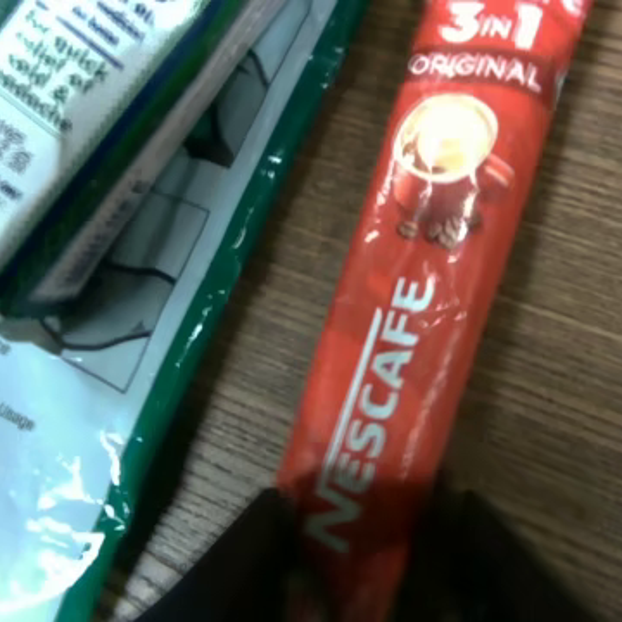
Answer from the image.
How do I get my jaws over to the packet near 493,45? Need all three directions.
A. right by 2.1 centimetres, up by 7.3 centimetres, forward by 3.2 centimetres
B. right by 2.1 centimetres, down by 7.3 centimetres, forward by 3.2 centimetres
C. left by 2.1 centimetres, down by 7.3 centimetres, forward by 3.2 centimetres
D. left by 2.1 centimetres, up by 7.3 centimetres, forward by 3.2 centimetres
A
